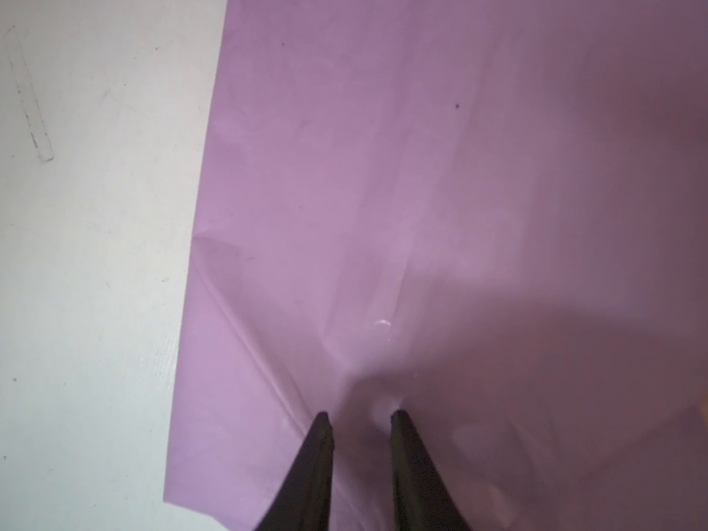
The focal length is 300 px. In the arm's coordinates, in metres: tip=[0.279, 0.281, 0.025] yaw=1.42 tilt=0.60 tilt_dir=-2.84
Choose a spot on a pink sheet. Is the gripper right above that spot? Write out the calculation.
Pink sheet: at (486, 231)
Spot straight below the gripper: (370, 407)
Offset right in the picture ≈ 0.041 m
Offset up in the picture ≈ 0.058 m
Picture right, in the arm's axes = (cos(yaw), sin(yaw)) = (cos(1.42), sin(1.42)) = (0.150, 0.989)
Picture up, in the arm's axes = (-sin(yaw), cos(yaw)) = (-0.989, 0.150)
Move = offset right · picture right + offset up · picture up = 0.041 · (0.150, 0.989) + 0.058 · (-0.989, 0.150) = (-0.051, 0.049) m
Target = tip + move = (0.279, 0.281) + (-0.051, 0.049) = (0.228, 0.330) m
Distance to move = √((-0.051)² + 0.049²) = 0.071 m
Lined up (within 0.02 m)? 0.071 ≥ 0.02, so no
